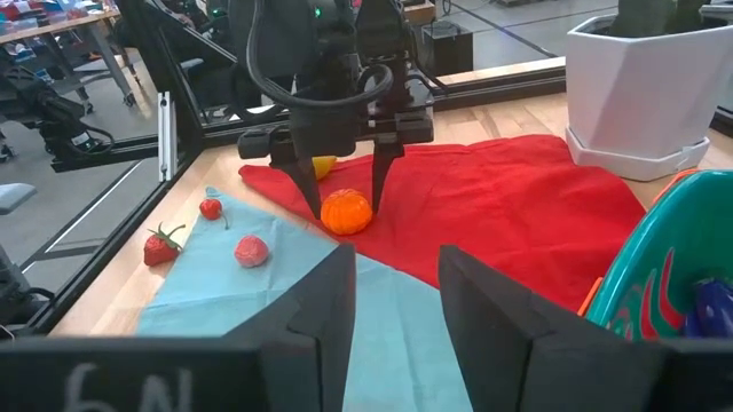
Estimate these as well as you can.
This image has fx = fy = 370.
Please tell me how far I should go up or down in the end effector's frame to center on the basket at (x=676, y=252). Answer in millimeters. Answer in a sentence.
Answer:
The up/down offset of the basket at (x=676, y=252) from the tool axis, in the tool frame, is 53mm down.
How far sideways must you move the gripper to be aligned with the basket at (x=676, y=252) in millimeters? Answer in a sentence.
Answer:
The left/right gap between the gripper fingers and the basket at (x=676, y=252) measures 182mm to the right.
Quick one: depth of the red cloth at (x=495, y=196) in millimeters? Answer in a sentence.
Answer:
The depth at the red cloth at (x=495, y=196) is 386mm.
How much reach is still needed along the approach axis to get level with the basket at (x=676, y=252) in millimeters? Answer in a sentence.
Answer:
Moving straight along its axis, the tool tip reaches the level of the basket at (x=676, y=252) after 107mm.
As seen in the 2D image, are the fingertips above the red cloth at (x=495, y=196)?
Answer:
No.
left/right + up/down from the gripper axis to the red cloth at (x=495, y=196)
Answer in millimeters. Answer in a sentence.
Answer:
The in-plane displacement from the gripper axis to the red cloth at (x=495, y=196) amounts to 124mm to the right and 73mm down.
